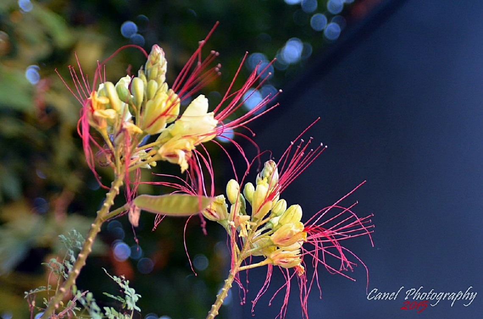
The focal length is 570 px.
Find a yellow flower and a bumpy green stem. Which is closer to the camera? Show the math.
Yellow flower: pixel (195, 122), depth ≈ 38.5 cm
Bumpy green stem: pixel (86, 246), depth ≈ 32.2 cm
Depths: 32.2 < 38.5
Closer to the camera: bumpy green stem
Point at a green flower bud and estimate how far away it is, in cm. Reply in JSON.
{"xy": [154, 114], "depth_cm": 37.2}
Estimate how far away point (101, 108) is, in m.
0.37
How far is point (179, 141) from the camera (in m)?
0.37
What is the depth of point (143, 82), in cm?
38.7
